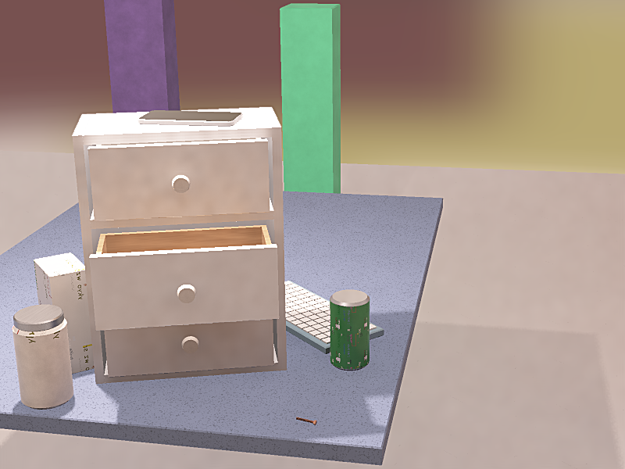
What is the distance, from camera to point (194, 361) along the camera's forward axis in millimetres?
1558

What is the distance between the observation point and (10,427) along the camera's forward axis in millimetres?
1481

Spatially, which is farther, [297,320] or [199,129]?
[297,320]

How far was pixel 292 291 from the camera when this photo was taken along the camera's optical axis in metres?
1.89

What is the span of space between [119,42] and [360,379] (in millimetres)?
2011

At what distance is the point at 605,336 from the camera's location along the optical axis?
3604mm

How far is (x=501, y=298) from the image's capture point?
3.97 m

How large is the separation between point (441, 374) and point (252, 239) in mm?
1908

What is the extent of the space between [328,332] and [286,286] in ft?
0.78

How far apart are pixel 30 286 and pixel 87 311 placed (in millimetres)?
448

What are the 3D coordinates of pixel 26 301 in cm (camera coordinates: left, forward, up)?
(56.7, 189.7, -13.2)

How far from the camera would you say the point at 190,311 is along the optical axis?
1.41 meters

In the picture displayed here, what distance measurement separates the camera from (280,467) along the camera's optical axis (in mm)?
2785

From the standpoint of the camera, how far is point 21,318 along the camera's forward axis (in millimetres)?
1449

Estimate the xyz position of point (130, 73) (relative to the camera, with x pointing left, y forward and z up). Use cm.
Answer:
(61.5, 324.5, 54.6)

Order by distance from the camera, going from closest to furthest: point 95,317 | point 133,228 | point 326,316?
1. point 95,317
2. point 133,228
3. point 326,316

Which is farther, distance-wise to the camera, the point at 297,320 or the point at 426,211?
the point at 426,211
